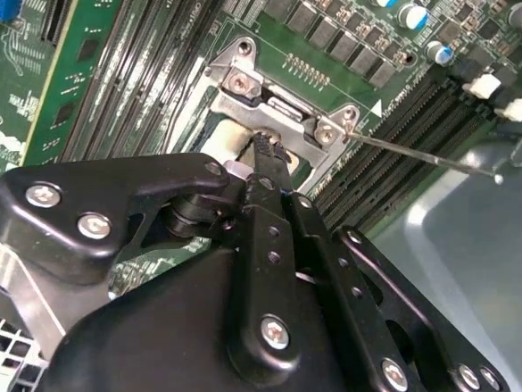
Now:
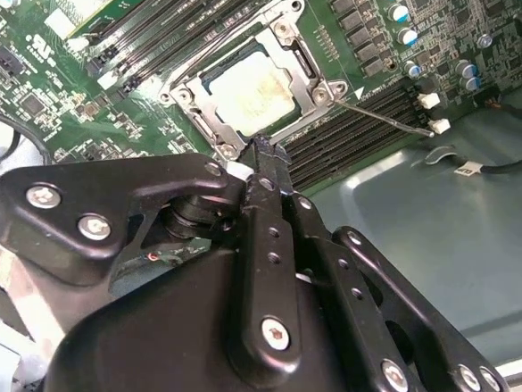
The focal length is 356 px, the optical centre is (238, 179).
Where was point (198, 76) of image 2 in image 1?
hidden
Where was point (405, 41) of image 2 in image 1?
[411, 24]
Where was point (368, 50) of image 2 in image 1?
[363, 59]
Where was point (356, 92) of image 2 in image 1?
[373, 110]
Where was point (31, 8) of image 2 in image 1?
out of view
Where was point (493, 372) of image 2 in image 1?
on the gripper
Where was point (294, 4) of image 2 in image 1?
[242, 47]
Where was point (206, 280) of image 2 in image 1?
on the gripper
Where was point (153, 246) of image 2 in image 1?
on the gripper
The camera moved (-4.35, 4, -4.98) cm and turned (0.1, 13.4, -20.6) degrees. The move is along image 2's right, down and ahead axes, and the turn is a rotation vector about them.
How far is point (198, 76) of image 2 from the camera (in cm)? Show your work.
Match in image 1: hidden, so can't triangulate
Depth by eye ≈ 20.9 cm
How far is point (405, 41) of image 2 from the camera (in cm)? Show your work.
Match in image 1: (411, 24)
Lens distortion: small
With the camera's turn undone = (411, 24) rotated by (-0.1, -13.4, 20.6) degrees = (356, 89)
Disparity in x = 356 − 405 = -49 px
Pixels from centre = 356 − 238 = 118 px
Depth = (focal length × move right − pixels from centre × move ahead) / disparity = (356 × (-4.35) − 118 × (-4.98)) / (-49) = (-1548.6 − (-587.64)) / (-49) = -960.96 / (-49) = 19.6 cm
